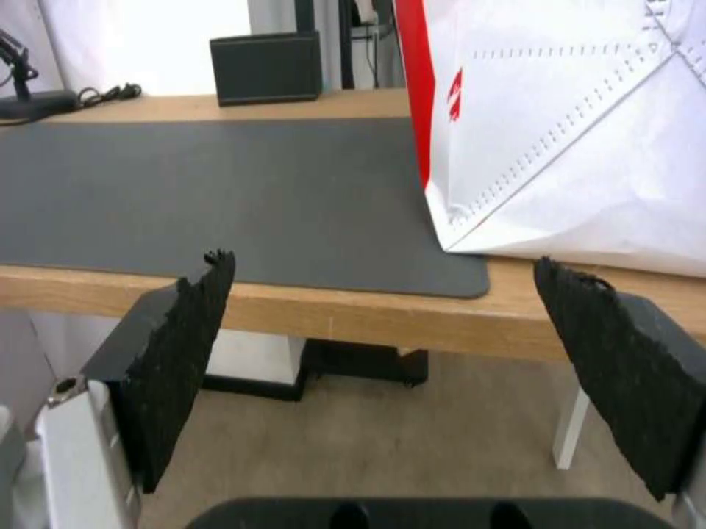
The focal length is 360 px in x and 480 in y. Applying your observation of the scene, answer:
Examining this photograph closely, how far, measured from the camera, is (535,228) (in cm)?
21.8

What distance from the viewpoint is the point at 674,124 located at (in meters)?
0.179

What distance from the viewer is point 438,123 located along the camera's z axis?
0.761 feet

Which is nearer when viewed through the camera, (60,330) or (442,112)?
(442,112)

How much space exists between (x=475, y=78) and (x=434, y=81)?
28 mm

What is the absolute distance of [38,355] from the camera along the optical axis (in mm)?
1322

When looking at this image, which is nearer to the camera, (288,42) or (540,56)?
(540,56)

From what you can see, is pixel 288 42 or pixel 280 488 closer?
pixel 288 42

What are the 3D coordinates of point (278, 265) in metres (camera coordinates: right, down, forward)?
(-0.054, 0.000, 0.252)

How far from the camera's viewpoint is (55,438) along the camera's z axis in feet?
0.201

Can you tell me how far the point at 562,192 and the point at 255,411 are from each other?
1277mm

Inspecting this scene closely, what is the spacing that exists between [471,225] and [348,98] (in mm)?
550

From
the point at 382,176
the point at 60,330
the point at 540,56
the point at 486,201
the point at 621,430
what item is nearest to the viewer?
the point at 621,430

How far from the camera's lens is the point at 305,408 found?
4.286 feet

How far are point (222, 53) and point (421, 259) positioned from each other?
62.0 centimetres

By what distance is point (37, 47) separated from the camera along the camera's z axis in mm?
898

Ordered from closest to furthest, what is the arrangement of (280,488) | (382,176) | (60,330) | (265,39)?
1. (382,176)
2. (265,39)
3. (280,488)
4. (60,330)

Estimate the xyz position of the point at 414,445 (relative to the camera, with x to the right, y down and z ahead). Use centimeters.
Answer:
(19.8, 44.6, 118.6)

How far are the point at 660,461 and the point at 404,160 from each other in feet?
1.144

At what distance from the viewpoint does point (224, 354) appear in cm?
135.3

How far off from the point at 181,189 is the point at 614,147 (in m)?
0.367

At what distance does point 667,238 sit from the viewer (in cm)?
19.6

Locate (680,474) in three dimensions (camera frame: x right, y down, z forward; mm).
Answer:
(69, 33, 76)
